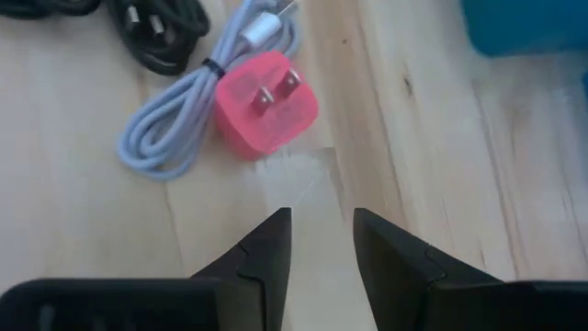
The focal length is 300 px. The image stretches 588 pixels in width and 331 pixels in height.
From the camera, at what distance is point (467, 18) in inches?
7.89

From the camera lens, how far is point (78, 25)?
0.13 m

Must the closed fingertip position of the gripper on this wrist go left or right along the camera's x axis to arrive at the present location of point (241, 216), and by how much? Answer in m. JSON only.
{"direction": "left", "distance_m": 0.037}

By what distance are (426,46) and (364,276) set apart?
161 millimetres

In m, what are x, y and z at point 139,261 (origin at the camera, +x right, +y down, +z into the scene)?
(-0.068, 0.041, 0.129)

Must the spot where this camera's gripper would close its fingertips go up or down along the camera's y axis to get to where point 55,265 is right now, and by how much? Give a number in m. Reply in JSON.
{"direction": "down", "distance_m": 0.021}

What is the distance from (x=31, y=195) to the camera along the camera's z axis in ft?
0.39

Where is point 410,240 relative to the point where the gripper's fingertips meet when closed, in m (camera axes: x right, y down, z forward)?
(0.020, 0.001, -0.031)

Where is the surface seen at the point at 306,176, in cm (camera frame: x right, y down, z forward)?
(0.6, 0.4, 15.7)

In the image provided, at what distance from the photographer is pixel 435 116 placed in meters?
0.19

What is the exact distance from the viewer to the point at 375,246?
8.4 cm

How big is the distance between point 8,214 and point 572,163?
34.3 cm

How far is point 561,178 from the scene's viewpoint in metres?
0.22

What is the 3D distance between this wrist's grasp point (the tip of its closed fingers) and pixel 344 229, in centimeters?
5.7

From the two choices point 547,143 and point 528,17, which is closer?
point 528,17

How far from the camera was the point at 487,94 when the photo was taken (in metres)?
0.20

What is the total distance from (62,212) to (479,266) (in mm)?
227

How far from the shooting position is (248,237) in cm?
7.9

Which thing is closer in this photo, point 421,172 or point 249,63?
point 249,63

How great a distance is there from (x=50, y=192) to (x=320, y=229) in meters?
0.12

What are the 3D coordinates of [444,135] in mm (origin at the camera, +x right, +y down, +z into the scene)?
(95, -20, 188)

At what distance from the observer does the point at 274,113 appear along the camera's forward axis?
4.48 inches

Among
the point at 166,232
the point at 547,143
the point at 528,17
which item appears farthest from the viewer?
the point at 547,143

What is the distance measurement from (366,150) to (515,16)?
0.12m

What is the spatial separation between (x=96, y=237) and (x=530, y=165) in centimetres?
26.8

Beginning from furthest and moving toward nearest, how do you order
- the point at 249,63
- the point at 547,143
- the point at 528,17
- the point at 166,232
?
the point at 547,143 → the point at 528,17 → the point at 166,232 → the point at 249,63

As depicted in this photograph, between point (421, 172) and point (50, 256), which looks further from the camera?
point (421, 172)
